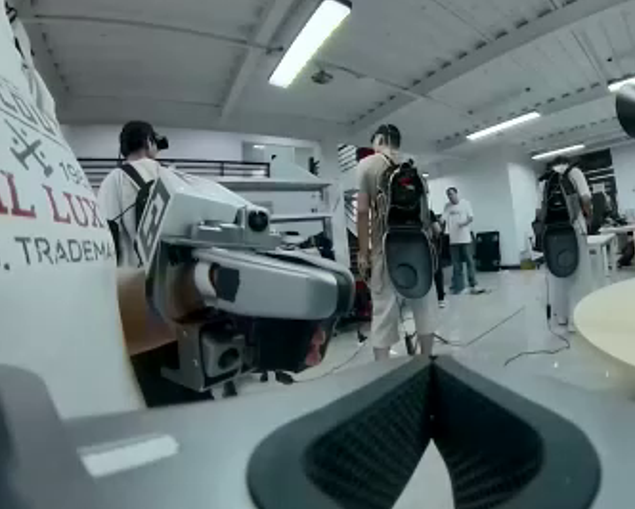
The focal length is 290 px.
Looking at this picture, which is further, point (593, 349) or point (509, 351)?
point (509, 351)

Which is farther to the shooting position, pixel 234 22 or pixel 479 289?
pixel 479 289

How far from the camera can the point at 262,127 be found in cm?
397.1

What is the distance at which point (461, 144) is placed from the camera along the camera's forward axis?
13.828ft

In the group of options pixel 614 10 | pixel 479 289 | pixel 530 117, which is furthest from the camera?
pixel 479 289

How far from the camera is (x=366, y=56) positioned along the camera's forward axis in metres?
2.55

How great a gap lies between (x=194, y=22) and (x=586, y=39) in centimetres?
375.2

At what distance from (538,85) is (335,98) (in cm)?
276.9

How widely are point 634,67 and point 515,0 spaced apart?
2.30m

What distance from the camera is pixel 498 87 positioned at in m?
2.82

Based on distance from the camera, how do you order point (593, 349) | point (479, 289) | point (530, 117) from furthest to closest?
point (479, 289), point (530, 117), point (593, 349)

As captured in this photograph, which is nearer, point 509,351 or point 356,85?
point 509,351

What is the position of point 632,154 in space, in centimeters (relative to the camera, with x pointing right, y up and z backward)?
(508.2, 161.6, -266.8)

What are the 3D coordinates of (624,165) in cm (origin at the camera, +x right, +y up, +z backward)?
(502.1, 143.1, -282.9)

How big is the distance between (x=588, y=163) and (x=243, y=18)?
5.50 metres

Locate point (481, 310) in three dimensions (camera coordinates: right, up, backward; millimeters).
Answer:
(1916, -749, -3101)

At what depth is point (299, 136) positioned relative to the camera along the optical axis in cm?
412.5

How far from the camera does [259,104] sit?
3.60 metres

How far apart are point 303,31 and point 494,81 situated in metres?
2.56

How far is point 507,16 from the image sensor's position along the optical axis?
63.25 inches

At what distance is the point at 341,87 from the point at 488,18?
187.5cm

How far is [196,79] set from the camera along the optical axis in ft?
9.78

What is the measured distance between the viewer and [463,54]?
2284mm
